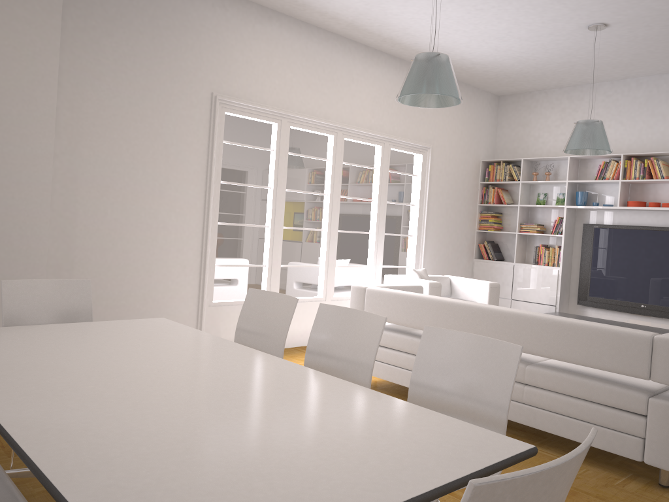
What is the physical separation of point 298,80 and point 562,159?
3.94 meters

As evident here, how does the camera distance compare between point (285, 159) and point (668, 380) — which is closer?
point (668, 380)

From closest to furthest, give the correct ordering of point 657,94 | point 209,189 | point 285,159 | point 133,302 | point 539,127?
point 133,302
point 209,189
point 285,159
point 657,94
point 539,127

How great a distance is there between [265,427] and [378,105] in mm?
5771

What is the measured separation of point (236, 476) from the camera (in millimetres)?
1378

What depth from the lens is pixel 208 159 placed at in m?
5.47

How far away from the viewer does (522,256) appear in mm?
8228

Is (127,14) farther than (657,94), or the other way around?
(657,94)

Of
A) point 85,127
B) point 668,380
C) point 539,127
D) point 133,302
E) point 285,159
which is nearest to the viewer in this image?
point 668,380

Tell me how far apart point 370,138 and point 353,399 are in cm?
521

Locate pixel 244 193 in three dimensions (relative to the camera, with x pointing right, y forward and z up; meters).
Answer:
(-0.91, 5.84, 0.45)

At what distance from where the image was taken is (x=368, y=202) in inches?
278

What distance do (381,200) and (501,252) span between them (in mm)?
2429

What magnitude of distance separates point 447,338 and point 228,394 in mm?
980

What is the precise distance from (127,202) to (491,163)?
5.65 meters

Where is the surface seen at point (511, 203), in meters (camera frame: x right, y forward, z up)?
(2.57, 8.38, 0.51)

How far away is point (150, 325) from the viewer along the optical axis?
3194mm

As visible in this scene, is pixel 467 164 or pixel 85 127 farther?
pixel 467 164

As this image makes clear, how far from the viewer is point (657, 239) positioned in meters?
6.96

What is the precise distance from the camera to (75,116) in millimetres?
4643

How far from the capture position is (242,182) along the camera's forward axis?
19.1 feet

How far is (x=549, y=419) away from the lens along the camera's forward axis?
368 cm

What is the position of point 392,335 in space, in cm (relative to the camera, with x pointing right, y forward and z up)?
(47, 467, -78)
